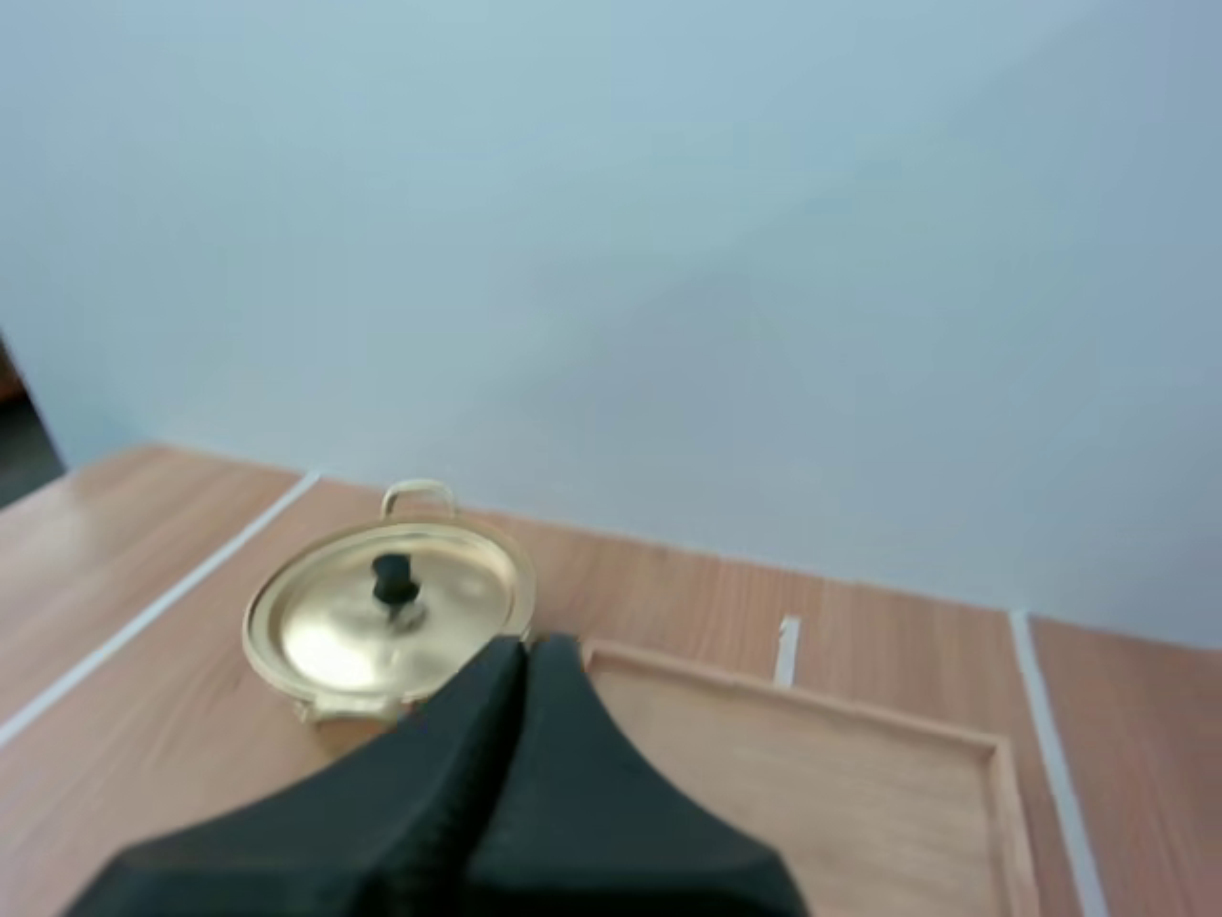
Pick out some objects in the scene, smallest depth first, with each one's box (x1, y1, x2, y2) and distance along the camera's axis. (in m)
1. wooden tray: [584, 642, 1039, 917], 0.401 m
2. gold pot with lid: [242, 480, 535, 722], 0.426 m

